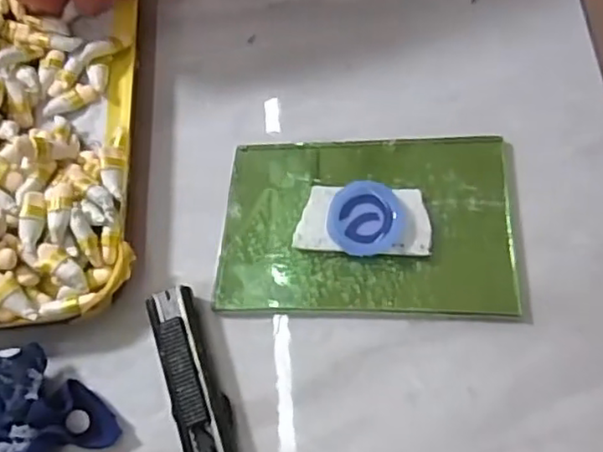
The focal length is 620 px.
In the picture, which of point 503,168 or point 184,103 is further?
point 184,103

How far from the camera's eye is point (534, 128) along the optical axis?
232 mm

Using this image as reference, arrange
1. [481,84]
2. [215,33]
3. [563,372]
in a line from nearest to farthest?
[563,372] → [481,84] → [215,33]

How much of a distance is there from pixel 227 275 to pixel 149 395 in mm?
47

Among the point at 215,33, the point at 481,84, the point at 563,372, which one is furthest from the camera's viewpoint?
the point at 215,33

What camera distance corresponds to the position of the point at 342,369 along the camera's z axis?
21.0 cm

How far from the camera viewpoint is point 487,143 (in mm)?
229

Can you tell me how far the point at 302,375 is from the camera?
0.689 feet

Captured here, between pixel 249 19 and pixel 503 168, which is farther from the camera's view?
pixel 249 19

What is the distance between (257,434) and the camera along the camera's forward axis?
0.676 ft

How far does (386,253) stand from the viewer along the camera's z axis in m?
0.216

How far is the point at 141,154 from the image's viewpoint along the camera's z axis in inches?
9.90

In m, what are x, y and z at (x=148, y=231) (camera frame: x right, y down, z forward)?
(-0.056, 0.002, 0.238)

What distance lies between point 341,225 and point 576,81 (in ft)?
0.369

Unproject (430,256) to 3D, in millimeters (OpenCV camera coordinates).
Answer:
(46, 11, 215)

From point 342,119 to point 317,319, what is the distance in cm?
8.0

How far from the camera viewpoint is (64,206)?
22.5cm

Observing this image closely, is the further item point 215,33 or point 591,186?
point 215,33

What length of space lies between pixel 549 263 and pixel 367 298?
0.066 m

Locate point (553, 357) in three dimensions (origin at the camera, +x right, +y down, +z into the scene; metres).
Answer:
(0.085, 0.045, 0.202)

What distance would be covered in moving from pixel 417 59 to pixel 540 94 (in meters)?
0.051

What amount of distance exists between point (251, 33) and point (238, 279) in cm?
10.7

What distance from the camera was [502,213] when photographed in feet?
0.711
